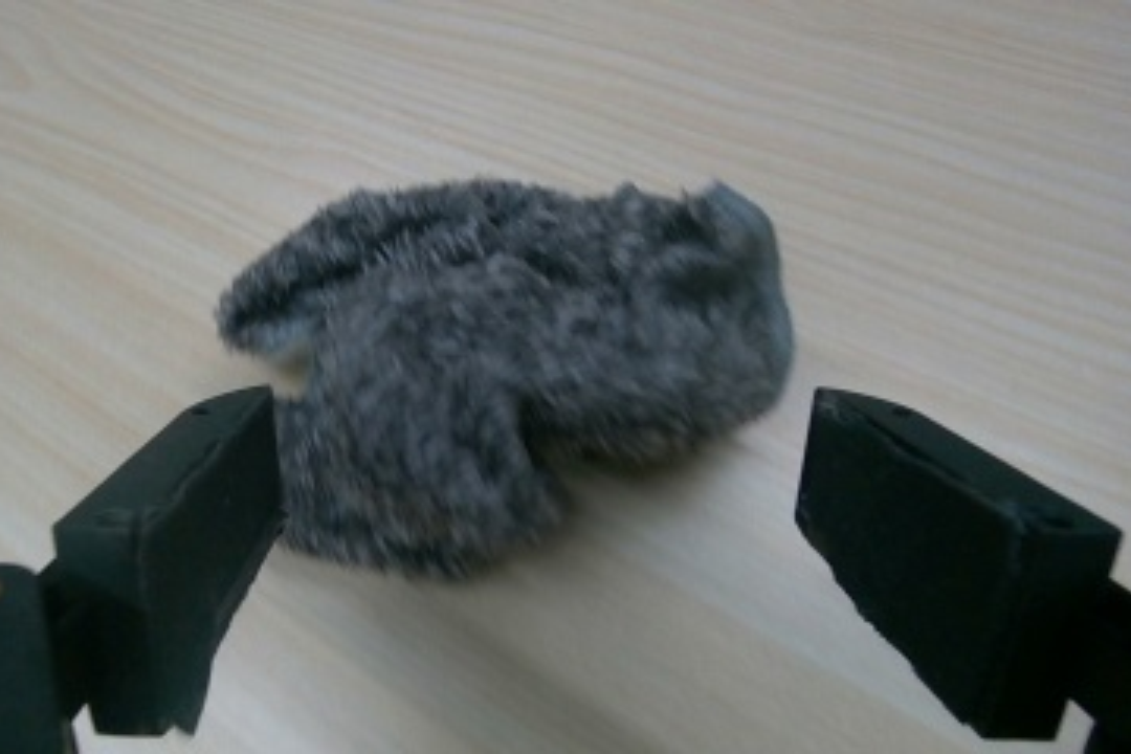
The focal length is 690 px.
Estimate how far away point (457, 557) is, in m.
0.158
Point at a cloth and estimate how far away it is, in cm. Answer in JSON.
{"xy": [516, 362], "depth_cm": 14.9}
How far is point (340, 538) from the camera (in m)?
0.161
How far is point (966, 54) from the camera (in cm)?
25.1
